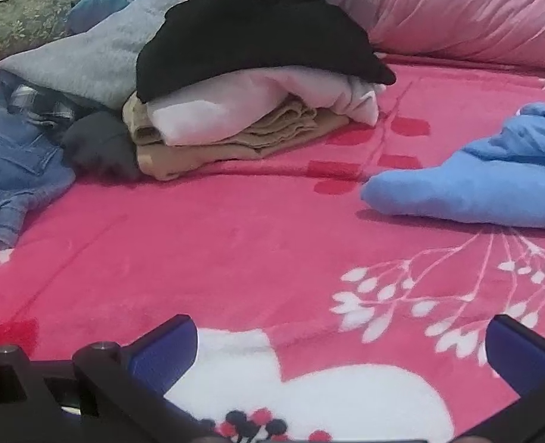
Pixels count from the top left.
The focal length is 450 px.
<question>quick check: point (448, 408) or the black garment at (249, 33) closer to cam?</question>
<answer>point (448, 408)</answer>
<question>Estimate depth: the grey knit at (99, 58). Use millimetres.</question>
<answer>452 millimetres</answer>
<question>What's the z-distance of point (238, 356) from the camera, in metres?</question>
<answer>0.255 metres</answer>
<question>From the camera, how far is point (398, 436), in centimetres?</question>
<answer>20.6 centimetres</answer>
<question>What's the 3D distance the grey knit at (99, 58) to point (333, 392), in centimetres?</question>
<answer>42.3 centimetres</answer>
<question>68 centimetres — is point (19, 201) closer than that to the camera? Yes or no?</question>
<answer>yes</answer>
